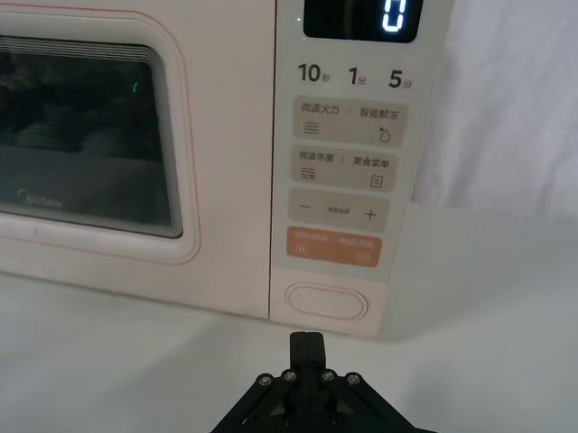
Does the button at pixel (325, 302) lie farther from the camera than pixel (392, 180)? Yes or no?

yes

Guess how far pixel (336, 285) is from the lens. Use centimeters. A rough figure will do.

about 24 centimeters

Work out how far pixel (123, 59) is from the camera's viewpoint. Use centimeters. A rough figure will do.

about 20 centimeters

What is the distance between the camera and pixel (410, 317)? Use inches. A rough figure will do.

about 12 inches

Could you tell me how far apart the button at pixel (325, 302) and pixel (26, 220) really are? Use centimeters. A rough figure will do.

about 24 centimeters

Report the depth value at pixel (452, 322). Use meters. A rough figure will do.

about 0.29 meters

